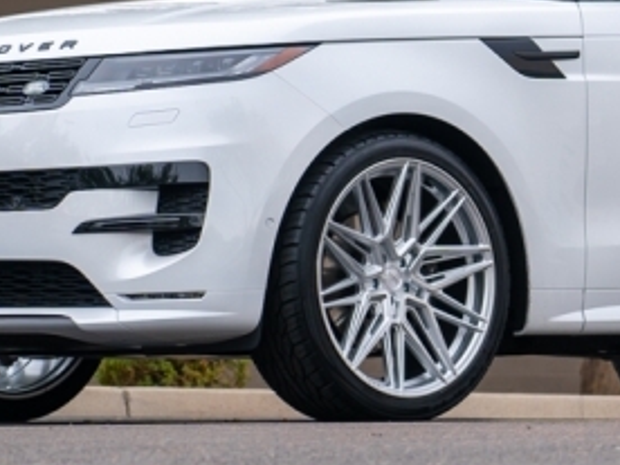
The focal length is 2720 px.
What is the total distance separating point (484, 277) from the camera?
26.0 feet

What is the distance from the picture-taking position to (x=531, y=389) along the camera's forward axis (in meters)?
17.5

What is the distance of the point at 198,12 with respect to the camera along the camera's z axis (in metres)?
7.88

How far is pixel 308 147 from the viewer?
7562 millimetres

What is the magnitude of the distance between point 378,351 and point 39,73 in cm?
127

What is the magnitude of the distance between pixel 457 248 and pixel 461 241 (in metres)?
0.07

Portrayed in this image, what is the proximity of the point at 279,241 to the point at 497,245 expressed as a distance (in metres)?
0.73

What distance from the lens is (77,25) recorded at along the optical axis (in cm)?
790

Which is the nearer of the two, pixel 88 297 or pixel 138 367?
pixel 88 297

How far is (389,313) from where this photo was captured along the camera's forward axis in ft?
25.5

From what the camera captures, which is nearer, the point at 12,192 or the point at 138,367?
the point at 12,192

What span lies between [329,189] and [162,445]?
1192 millimetres

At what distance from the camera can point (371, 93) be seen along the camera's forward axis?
7.63m

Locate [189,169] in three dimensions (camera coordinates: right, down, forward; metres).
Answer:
(-0.33, -0.17, 7.49)

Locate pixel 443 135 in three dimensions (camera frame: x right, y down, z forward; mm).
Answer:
(389, -282, 7915)

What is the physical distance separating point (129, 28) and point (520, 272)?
139 centimetres

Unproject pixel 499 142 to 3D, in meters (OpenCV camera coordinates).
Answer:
(0.56, -0.26, 7.95)

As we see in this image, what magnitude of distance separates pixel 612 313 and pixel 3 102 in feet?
6.36

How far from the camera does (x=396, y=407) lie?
25.4 feet

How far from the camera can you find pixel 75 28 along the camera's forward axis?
787cm

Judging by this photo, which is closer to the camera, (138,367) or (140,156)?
(140,156)
